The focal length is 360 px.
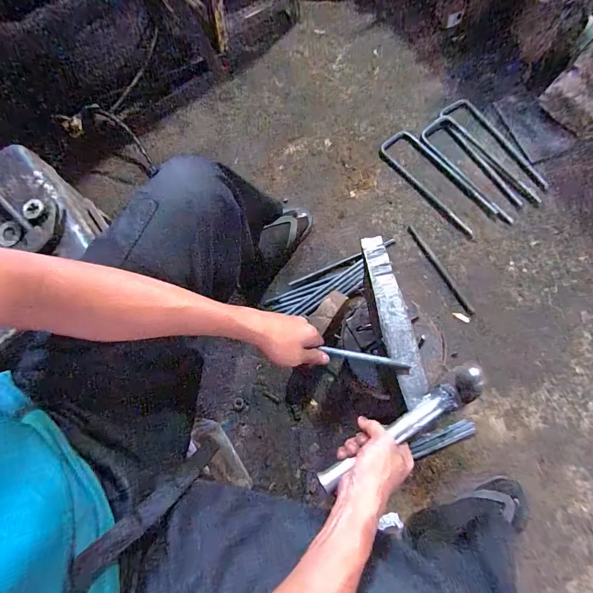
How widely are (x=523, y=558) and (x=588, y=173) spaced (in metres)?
0.959

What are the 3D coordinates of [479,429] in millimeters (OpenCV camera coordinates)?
(421, 306, 816)

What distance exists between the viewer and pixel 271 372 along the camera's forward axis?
0.879 meters

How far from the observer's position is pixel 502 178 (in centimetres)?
99.2

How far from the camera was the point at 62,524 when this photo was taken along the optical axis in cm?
27.5

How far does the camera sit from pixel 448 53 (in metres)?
1.076

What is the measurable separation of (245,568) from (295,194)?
0.861 m

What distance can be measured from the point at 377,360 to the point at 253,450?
46.4 cm

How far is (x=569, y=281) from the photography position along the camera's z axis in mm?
907

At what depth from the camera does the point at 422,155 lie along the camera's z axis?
3.320ft

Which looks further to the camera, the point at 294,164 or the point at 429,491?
the point at 294,164

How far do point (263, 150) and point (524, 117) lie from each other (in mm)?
751

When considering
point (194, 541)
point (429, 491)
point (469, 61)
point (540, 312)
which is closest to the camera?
point (194, 541)

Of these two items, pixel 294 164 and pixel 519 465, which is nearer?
pixel 519 465

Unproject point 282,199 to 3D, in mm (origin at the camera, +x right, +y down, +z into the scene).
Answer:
(-38, -272, 1000)

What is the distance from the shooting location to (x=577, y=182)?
3.155ft

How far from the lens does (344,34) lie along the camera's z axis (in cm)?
114.4

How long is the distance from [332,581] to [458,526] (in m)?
0.573

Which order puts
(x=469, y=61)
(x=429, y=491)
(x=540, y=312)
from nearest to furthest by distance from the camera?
1. (x=429, y=491)
2. (x=540, y=312)
3. (x=469, y=61)

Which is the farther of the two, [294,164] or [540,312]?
[294,164]

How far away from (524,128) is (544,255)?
38.0cm

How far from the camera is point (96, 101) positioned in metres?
1.078

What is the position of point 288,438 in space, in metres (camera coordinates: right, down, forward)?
(-0.019, 0.334, 0.835)
